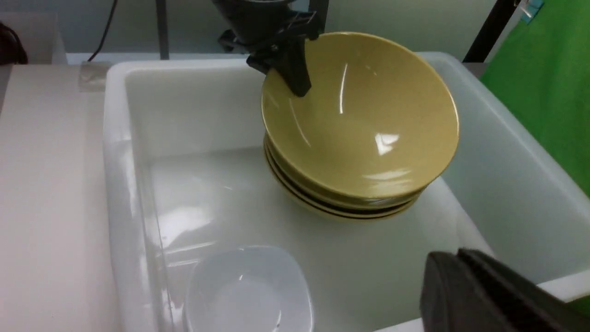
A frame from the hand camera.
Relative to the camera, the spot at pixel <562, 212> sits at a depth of 0.487 metres.
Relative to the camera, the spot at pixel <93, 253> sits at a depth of 0.494 metres.
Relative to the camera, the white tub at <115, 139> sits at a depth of 0.448 metres.
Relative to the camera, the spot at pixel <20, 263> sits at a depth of 0.471 metres.
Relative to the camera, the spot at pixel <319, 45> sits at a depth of 0.526 metres.
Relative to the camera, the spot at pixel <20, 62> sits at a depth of 0.716 metres.
